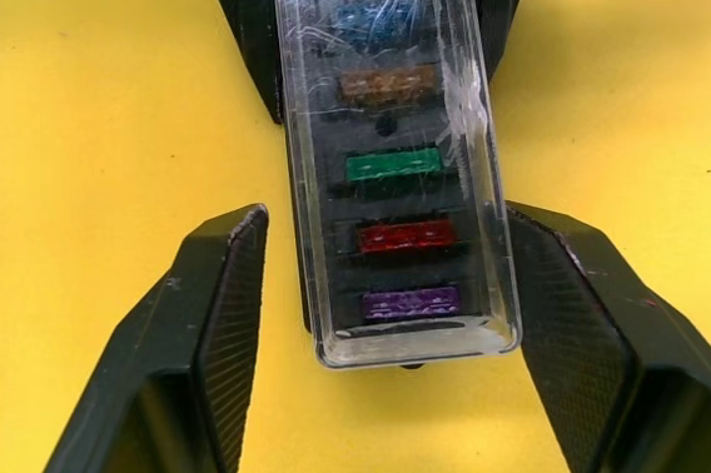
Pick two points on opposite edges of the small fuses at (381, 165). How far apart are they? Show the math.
Real size ≈ 1.9 cm
Edges: (346, 169), (439, 159)
Size in the image = √((439 - 346)² + (169 - 159)²) = 94 px
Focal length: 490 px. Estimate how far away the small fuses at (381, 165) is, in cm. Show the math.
Depth = focal length · real size / size in the image = 490 · 1.9 / 94 = 9.9 cm
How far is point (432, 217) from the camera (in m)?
0.098
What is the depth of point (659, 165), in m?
0.128
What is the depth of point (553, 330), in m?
0.077
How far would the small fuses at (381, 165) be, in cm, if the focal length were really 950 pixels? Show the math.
Depth = focal length · real size / size in the image = 950 · 1.9 / 94 = 19.2 cm
